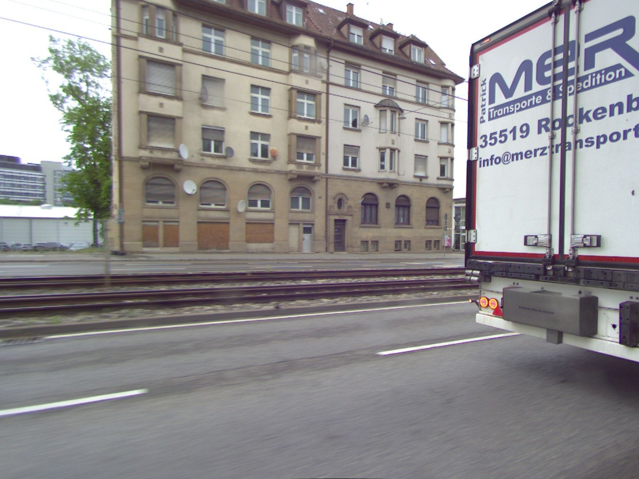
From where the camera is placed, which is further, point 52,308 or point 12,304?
point 12,304

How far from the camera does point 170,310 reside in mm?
7388

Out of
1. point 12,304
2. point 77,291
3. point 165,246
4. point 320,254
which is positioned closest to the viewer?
point 12,304

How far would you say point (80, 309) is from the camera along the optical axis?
24.3 feet

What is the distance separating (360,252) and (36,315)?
83.4 ft

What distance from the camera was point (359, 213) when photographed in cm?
3335

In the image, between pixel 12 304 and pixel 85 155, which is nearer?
pixel 12 304

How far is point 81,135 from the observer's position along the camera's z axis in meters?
37.3

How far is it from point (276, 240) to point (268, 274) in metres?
16.6

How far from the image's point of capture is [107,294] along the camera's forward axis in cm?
880

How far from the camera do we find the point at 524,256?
352 cm

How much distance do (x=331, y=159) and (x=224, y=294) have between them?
24.1 metres

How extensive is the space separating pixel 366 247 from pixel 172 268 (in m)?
20.2

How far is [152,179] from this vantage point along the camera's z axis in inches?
1023

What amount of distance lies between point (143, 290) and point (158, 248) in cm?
1795

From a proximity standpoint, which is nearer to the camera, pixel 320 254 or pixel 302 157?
pixel 320 254

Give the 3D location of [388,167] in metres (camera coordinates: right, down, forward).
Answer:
(5.95, -5.97, 33.57)

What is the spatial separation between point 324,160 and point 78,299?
80.5ft

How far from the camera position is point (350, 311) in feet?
25.9

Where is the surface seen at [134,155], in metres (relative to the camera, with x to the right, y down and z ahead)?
(-11.40, -4.99, 25.09)

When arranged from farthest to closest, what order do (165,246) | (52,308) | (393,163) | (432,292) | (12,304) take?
(393,163), (165,246), (432,292), (12,304), (52,308)

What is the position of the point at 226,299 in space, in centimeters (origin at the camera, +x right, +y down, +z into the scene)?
(-203, 128, 876)

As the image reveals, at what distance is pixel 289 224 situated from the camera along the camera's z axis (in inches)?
1193
